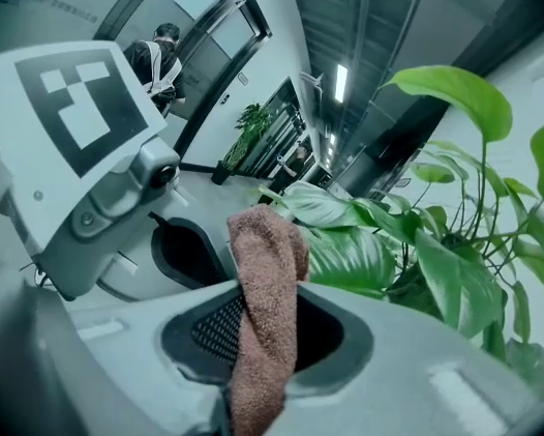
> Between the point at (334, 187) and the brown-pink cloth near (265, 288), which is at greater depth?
The point at (334, 187).
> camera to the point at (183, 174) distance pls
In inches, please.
94in.
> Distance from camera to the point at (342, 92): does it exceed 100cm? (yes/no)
Yes.
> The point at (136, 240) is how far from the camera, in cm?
7cm.
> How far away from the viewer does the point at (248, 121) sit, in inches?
90in.
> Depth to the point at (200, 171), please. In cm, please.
280cm.
